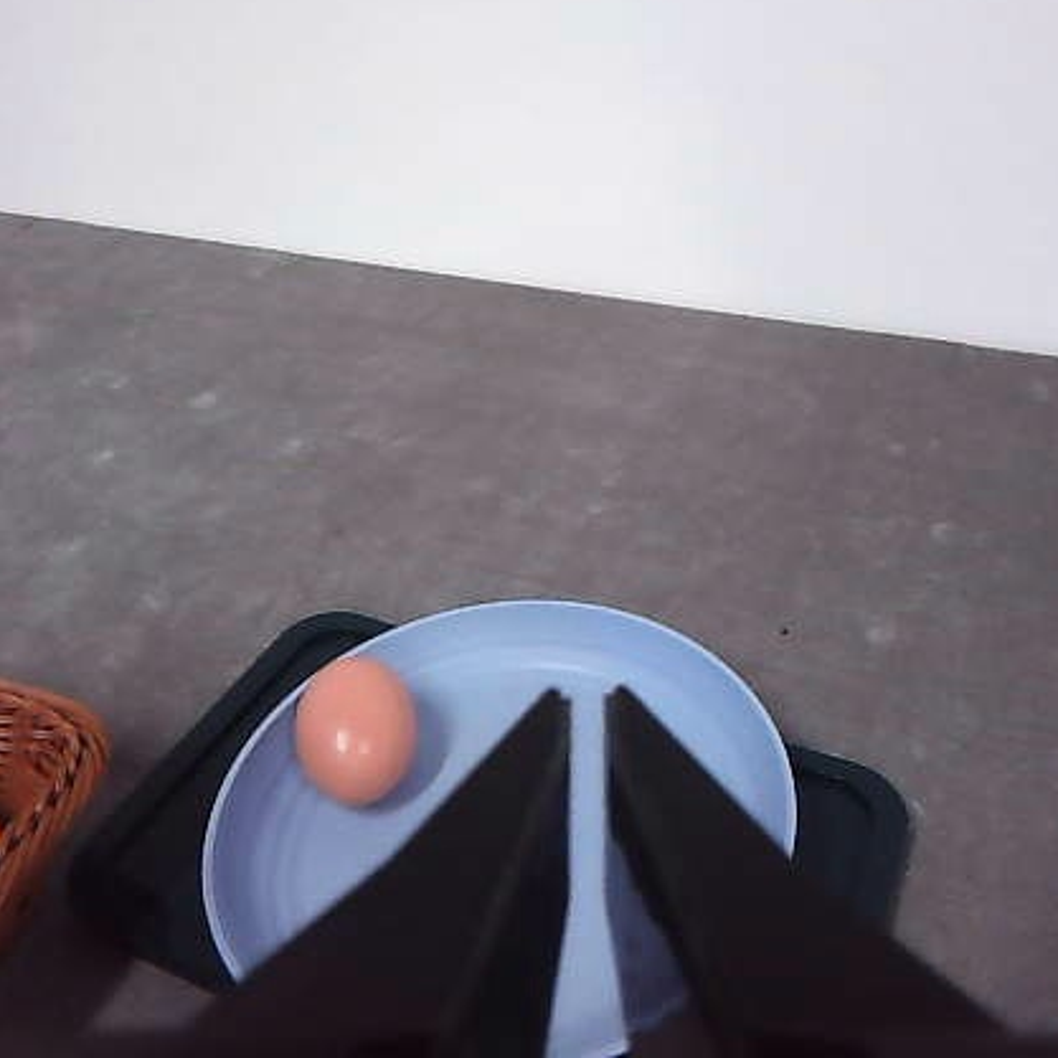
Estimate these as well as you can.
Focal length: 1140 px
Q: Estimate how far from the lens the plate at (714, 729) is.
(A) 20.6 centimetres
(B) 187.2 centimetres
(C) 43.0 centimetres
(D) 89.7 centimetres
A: C
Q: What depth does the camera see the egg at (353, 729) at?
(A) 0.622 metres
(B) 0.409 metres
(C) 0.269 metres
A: B
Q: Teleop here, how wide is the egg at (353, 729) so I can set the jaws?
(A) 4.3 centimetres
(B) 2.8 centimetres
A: A
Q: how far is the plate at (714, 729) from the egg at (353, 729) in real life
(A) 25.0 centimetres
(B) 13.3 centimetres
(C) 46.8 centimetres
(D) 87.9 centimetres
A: B
